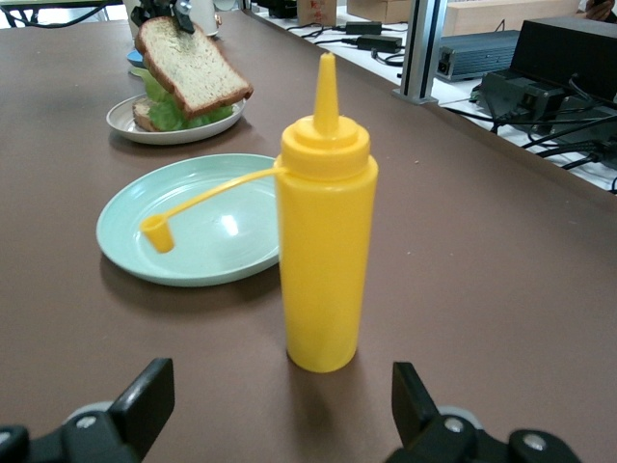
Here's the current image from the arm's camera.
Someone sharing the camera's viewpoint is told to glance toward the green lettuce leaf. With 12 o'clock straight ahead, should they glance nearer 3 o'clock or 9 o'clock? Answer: 9 o'clock
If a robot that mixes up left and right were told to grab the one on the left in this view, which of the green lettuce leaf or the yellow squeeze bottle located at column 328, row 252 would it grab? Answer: the yellow squeeze bottle
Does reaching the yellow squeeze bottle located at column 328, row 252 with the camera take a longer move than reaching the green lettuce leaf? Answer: no
